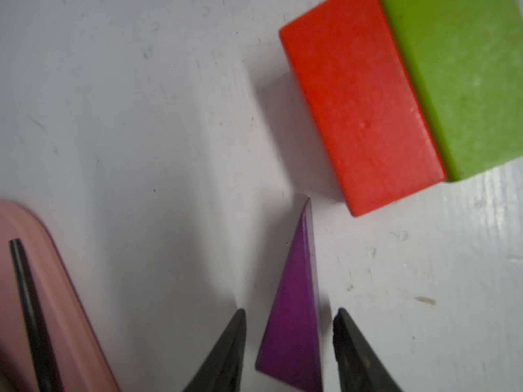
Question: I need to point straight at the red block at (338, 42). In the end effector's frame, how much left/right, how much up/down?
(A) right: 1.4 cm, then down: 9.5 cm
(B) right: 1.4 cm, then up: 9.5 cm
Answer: B

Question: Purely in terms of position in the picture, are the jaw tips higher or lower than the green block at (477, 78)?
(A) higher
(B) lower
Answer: B

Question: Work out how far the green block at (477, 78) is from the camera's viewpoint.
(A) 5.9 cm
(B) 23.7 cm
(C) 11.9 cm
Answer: A

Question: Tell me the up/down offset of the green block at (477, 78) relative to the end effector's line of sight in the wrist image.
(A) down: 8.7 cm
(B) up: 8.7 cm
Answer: B

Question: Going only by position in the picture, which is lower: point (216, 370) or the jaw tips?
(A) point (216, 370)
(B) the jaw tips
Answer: A

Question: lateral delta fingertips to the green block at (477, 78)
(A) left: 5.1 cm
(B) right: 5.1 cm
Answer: B

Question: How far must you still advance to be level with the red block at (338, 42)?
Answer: 1.3 cm.

